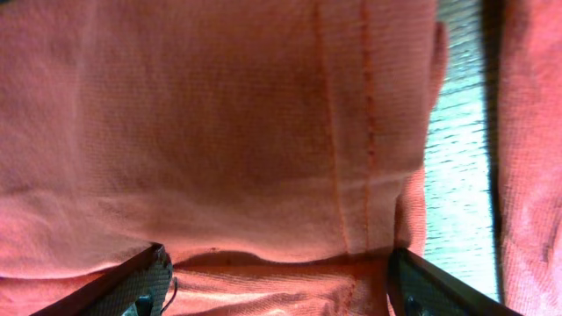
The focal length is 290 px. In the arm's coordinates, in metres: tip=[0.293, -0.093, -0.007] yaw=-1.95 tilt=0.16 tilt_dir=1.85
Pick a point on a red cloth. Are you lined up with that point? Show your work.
Red cloth: pixel (531, 49)
Where the gripper would land: (278, 259)
Gap right in the image: about 0.050 m
Gap up in the image: about 0.068 m
Image right, in the arm's axes = (cos(yaw), sin(yaw)) = (cos(-1.95), sin(-1.95)) = (-0.370, -0.929)
Image up, in the arm's axes = (-sin(yaw), cos(yaw)) = (0.929, -0.370)
Move = gap right * image right + gap up * image up = 0.050 * (-0.370, -0.929) + 0.068 * (0.929, -0.370) = (0.045, -0.072) m
Goal = tip + move = (0.293, -0.093) + (0.045, -0.072) = (0.338, -0.165) m
Length of the move = sqrt(0.045^2 + (-0.072)^2) = 0.085 m
Lined up (within 0.02 m)? 0.085 >= 0.02, so no
